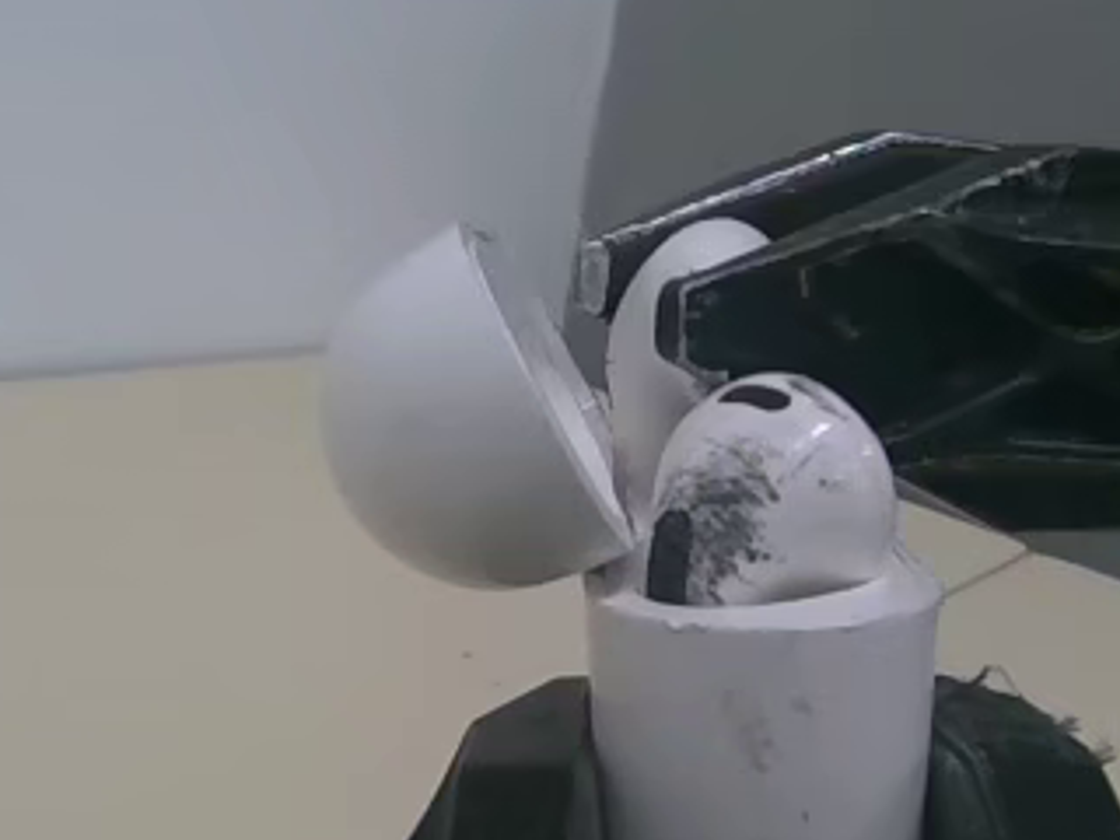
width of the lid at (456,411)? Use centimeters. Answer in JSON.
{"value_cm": 1.5}
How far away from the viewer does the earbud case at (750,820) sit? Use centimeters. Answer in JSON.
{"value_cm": 7.3}
